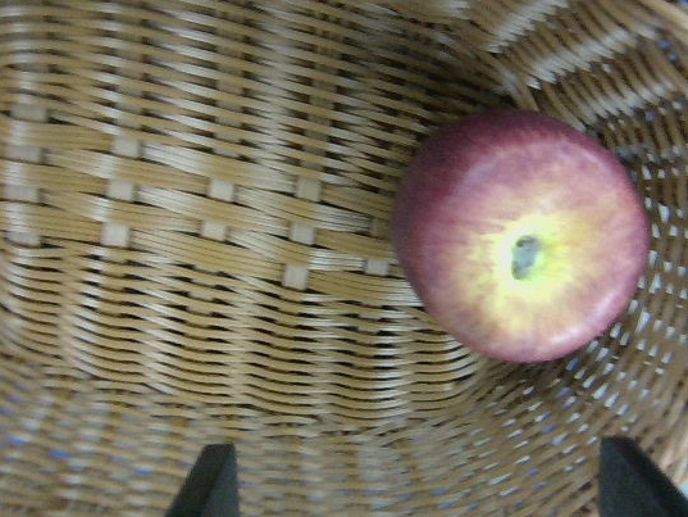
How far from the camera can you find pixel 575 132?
0.560 feet

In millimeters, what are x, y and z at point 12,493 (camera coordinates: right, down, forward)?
(-115, 81, 214)

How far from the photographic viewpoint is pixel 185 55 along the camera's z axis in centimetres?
20.6

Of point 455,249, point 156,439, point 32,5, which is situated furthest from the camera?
point 156,439

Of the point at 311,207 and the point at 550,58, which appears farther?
the point at 311,207

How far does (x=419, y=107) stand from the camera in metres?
0.217

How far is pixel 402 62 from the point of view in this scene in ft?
0.696

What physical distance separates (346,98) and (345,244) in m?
0.056

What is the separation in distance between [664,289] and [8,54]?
0.249 metres

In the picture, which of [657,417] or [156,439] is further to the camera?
[156,439]

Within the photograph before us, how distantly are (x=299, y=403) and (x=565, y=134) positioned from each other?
15.6 cm

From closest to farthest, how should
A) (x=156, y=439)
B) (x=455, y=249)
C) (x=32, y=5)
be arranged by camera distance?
(x=455, y=249), (x=32, y=5), (x=156, y=439)

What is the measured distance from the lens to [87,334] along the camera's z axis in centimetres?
24.0

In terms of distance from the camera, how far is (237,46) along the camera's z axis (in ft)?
0.674

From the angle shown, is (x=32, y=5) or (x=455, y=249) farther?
(x=32, y=5)

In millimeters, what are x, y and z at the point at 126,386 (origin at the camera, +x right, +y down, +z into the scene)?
(-87, 51, 246)

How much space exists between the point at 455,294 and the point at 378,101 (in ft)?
0.273

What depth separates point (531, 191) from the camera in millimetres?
164

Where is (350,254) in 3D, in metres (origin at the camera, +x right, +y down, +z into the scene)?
(0.003, -0.002, 0.236)

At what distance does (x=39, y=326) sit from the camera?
238mm

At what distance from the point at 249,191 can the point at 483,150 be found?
95mm

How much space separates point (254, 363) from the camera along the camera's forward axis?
0.252 meters

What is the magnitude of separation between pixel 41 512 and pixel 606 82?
0.795 ft
